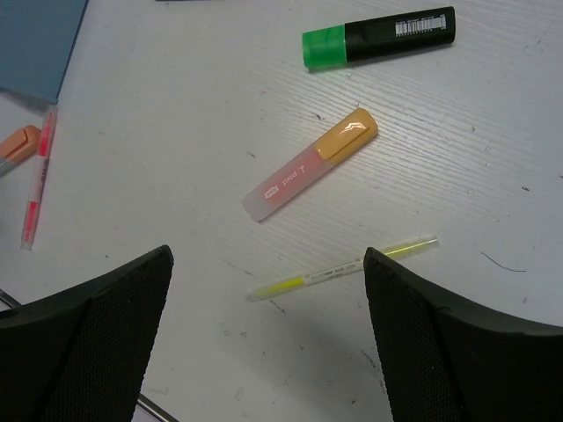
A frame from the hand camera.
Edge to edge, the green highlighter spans 2.5cm.
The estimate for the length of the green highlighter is 10.4cm.
